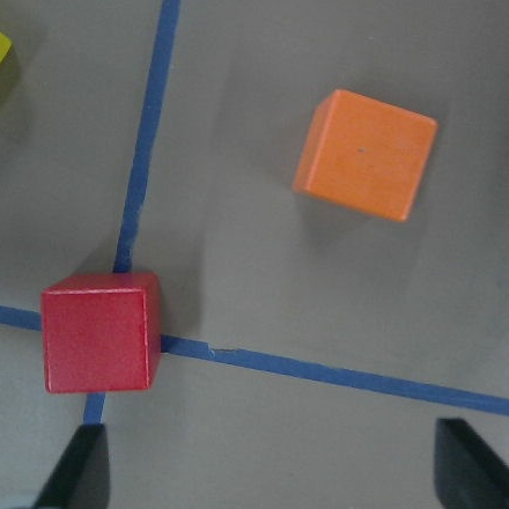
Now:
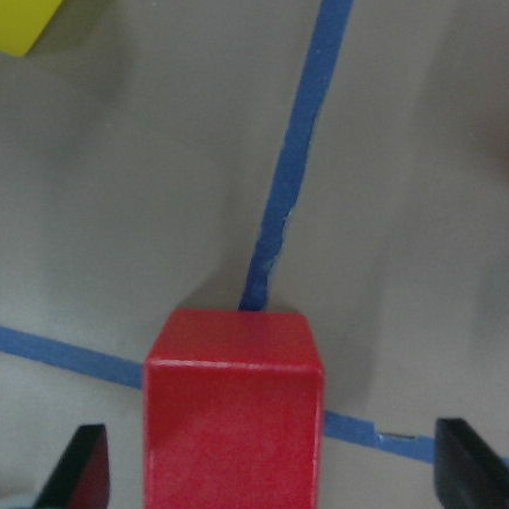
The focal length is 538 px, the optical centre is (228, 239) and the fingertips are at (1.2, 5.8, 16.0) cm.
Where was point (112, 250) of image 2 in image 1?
[27, 239]
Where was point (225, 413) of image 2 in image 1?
[91, 322]
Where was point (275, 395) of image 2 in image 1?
[120, 307]
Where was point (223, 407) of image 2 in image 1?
[90, 318]
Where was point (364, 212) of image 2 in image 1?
[187, 204]
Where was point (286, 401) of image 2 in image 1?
[126, 311]
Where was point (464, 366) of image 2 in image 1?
[259, 299]
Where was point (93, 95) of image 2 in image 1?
[9, 140]
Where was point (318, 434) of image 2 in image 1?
[148, 330]
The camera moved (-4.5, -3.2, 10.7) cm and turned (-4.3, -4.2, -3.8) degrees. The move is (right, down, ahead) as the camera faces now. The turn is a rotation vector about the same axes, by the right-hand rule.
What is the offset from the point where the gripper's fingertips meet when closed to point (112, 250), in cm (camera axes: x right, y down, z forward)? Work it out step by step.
Match in image 1: (27, 239)
Lens distortion: small
With the camera's turn undone = (27, 239) rotated by (4.3, 4.2, 3.8) degrees = (72, 187)
Shift in y = 187 − 250 = -63 px
Pixels from centre = 187 − 239 = -52 px
Depth = (focal length × move down − pixels from centre × move ahead) ÷ shift = (538 × (-3.2) − (-52) × 10.7) ÷ (-63) = (-1721.6 − (-556.4)) ÷ (-63) = -1165.2 ÷ (-63) = 18.5 cm
Right of the camera = (x − centre x) × depth ÷ focal length = (112 − 228) × 18.5 ÷ 538 = -4.0 cm
Down from the camera = (y − centre y) × depth ÷ focal length = (250 − 239) × 18.5 ÷ 538 = 0.4 cm
From the fingertips = (right, down, depth) − fingertips = (-4.0, 0.4, 18.5) − (1.2, 5.8, 16.0) = (-5.2, -5.4, 2.5) cm
Would closing now pinch that exact spot? no
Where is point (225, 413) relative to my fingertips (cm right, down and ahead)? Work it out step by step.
Match in image 1: (91, 322)
Lens distortion: small
With the camera's turn undone = (91, 322) rotated by (4.3, 4.2, 3.8) degrees = (129, 272)
Shift in y = 272 − 413 = -141 px
Pixels from centre = 272 − 239 = 33 px
Depth = (focal length × move down − pixels from centre × move ahead) ÷ shift = (538 × (-3.2) − 33 × 10.7) ÷ (-141) = (-1721.6 − 353.1) ÷ (-141) = -2074.7 ÷ (-141) = 14.7 cm
Right of the camera = (x − centre x) × depth ÷ focal length = (225 − 228) × 14.7 ÷ 538 = -0.1 cm
Down from the camera = (y − centre y) × depth ÷ focal length = (413 − 239) × 14.7 ÷ 538 = 4.8 cm
From the fingertips = (right, down, depth) − fingertips = (-0.1, 4.8, 14.7) − (1.2, 5.8, 16.0) = (-1.3, -1.0, -1.3) cm
Would closing now pinch that exact spot? maybe
